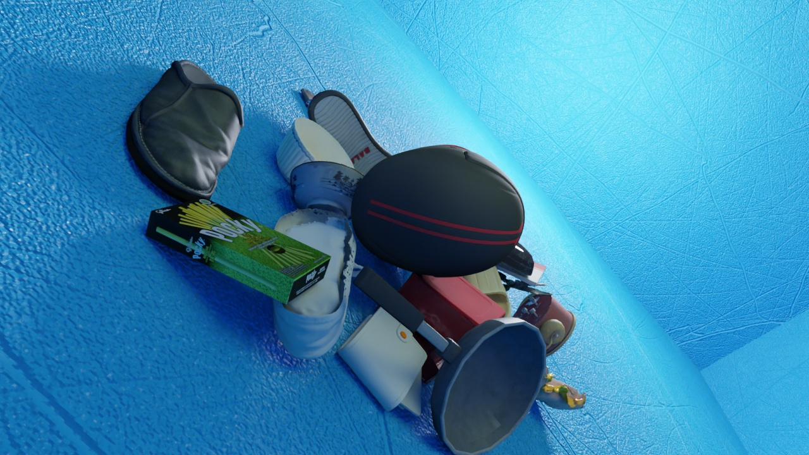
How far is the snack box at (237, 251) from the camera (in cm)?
54.3
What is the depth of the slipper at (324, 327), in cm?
64.0
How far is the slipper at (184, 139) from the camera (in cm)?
65.9
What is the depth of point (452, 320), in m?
0.742
